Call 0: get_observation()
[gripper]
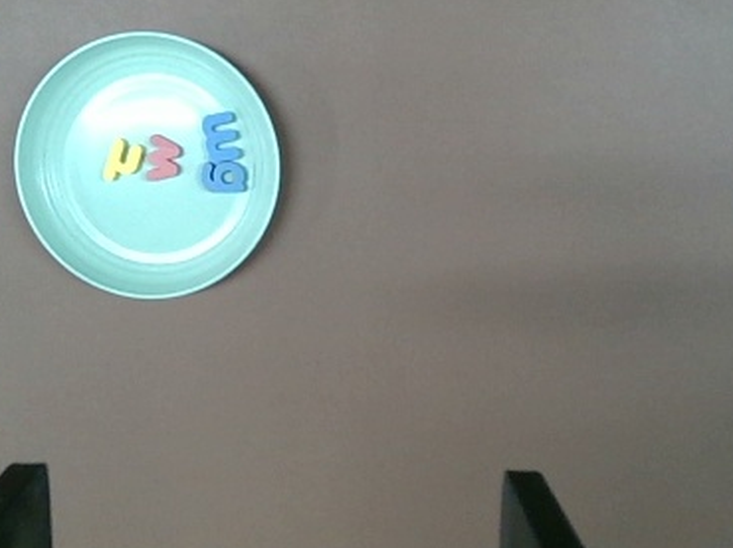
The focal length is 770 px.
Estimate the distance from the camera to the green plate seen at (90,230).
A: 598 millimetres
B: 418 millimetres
A
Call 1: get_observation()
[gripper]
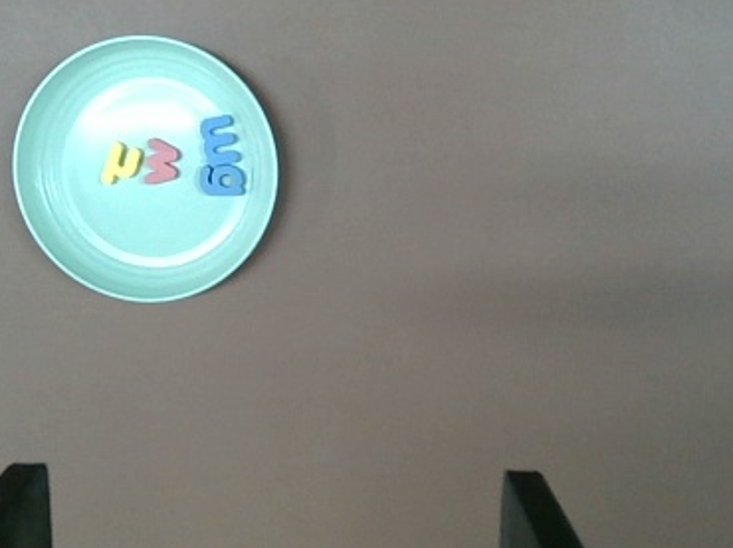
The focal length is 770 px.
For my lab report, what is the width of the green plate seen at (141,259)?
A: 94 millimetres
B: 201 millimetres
B
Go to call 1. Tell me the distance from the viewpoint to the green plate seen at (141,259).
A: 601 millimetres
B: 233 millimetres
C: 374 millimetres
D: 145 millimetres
A
